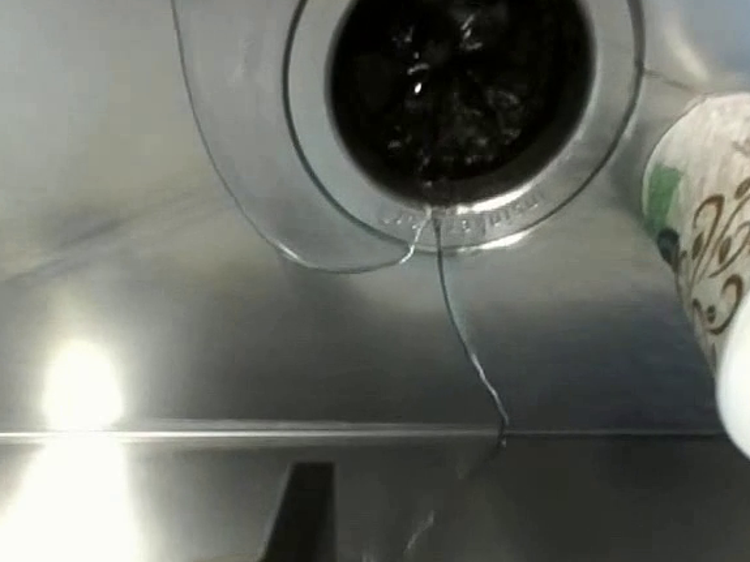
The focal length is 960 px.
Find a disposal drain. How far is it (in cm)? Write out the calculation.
Location: (462, 51)
Opposite edges: (287, 88), (634, 88)
Span in the image = 634 - 287 = 347 px
True span ≈ 11.7 cm
Depth = focal length × true span / span in the image = 960 × 11.7 / 347 = 32.4 cm
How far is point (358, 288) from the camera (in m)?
0.350
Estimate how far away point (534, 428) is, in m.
0.395
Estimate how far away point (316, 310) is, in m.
0.351
